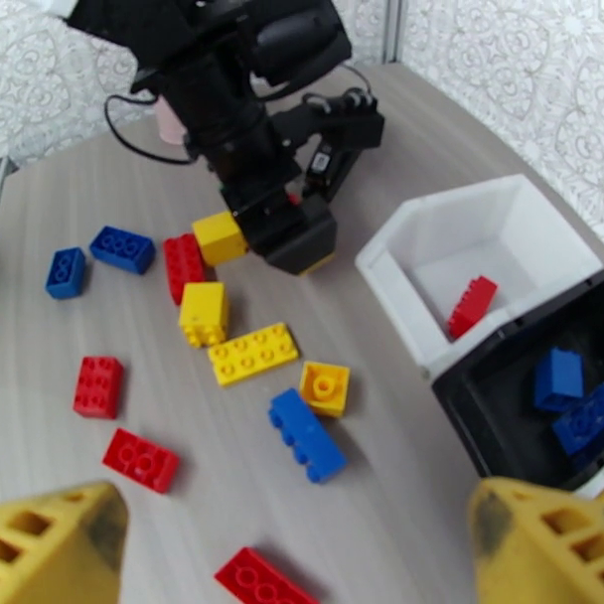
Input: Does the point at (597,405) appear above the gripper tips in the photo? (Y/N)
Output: Y
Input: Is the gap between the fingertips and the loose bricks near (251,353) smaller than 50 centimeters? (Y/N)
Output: Y
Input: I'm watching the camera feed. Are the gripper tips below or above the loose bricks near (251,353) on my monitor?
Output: below
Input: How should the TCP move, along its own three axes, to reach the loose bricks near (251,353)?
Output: left by 4.1 centimeters / down by 9.3 centimeters / forward by 21.0 centimeters
